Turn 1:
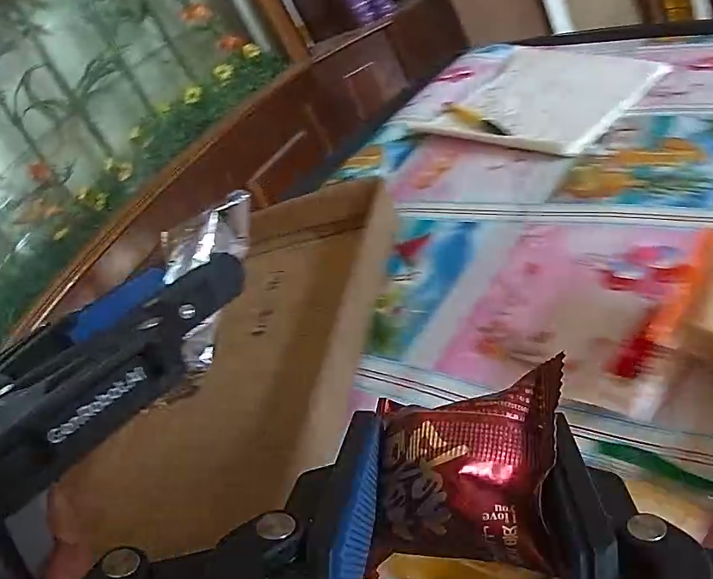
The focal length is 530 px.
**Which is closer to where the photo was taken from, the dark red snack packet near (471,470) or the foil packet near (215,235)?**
The dark red snack packet

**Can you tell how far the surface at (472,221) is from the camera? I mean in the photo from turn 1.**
36.0 cm

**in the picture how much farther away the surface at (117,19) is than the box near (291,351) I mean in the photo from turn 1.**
74.1 cm

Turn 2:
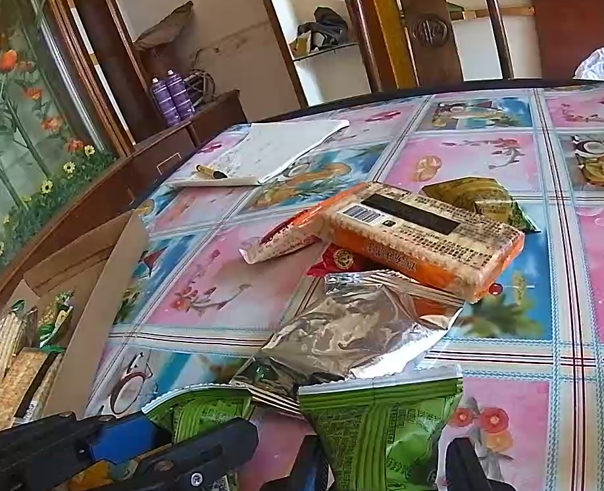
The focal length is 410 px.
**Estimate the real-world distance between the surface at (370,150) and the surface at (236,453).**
34.6 cm

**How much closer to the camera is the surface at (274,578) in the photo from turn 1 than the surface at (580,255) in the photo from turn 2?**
11.9 cm

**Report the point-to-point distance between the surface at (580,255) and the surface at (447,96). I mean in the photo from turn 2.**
39.6 cm

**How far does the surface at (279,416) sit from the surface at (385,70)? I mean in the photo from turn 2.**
147.4 cm

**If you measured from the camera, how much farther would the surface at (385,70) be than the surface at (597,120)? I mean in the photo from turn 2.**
107.9 cm

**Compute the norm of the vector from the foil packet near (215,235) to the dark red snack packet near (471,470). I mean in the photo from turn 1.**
15.9 cm

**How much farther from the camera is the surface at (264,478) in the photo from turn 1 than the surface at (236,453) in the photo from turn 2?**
12.2 cm

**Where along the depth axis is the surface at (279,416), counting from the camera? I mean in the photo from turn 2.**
17.6 cm

